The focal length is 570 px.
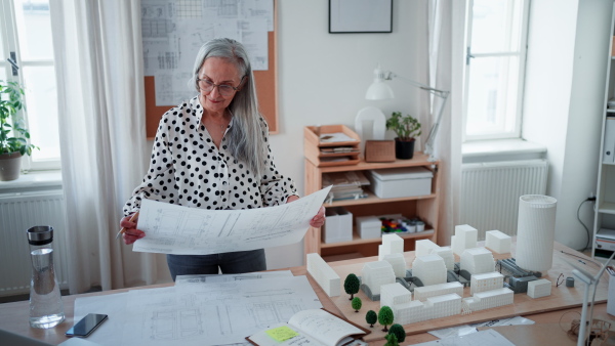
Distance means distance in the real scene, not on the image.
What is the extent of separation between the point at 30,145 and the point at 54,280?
1989 mm

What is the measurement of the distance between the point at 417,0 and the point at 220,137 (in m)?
2.10

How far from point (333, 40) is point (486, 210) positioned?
5.49 ft

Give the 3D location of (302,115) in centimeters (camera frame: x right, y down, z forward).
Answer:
(-3, -37, 359)

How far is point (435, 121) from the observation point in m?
3.68

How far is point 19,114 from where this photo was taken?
11.1 feet

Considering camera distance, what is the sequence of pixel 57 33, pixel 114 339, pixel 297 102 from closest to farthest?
pixel 114 339 < pixel 57 33 < pixel 297 102

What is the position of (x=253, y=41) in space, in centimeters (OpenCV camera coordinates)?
(-32, -79, 341)

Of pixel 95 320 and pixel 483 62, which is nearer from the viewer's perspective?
pixel 95 320

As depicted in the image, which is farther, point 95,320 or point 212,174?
point 212,174

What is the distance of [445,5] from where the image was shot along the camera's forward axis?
11.6 ft

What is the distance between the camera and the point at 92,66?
3.07 meters

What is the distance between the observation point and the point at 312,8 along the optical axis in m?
3.47

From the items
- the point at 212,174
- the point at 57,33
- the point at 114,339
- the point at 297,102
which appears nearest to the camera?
the point at 114,339

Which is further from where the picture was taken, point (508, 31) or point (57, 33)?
point (508, 31)

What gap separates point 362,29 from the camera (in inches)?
140

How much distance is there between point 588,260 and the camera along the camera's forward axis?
7.09 feet

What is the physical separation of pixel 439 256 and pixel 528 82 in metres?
2.75

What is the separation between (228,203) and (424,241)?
2.53 ft

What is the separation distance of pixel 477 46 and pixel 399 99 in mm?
837

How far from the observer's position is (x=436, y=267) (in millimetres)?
1869

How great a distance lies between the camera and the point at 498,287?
1.84 meters

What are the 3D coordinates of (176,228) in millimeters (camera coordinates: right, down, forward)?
(-402, 172, 1747)
